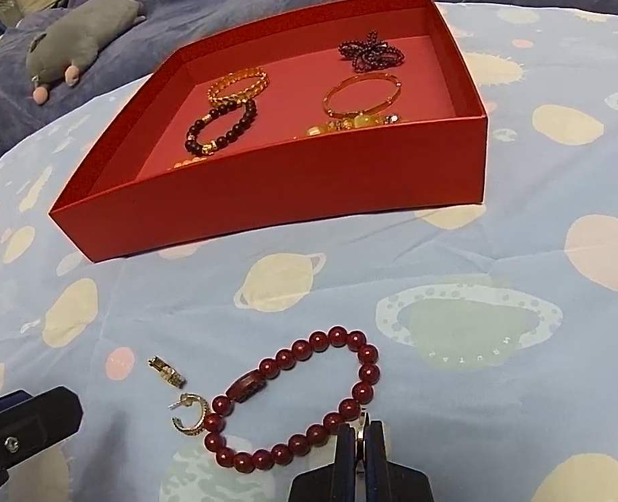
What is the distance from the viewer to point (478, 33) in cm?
33.0

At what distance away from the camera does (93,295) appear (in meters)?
0.235

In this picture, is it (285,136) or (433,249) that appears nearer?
(433,249)

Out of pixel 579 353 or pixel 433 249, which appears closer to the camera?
pixel 579 353

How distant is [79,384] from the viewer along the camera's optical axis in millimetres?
193

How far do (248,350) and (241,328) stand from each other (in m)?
0.013

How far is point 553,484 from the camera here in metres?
0.102

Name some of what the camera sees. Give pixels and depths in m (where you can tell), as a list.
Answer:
- dark red bead bracelet (305, 400)
- gold ring (165, 369)
- gold hoop earring (190, 413)
- red box (291, 178): 0.191 m

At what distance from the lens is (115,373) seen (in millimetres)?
190

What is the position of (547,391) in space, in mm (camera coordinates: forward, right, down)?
(123, 84, 47)

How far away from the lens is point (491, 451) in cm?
11.7

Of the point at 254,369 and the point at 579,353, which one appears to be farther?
the point at 254,369

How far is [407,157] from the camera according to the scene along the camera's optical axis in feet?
0.570

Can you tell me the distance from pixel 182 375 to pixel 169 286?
2.22 inches

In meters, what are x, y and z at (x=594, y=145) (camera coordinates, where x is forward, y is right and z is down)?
(0.197, 0.160, -0.071)

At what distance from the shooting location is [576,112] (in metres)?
0.221

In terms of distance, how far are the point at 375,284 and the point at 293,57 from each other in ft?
0.937

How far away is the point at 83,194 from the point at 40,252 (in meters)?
0.097
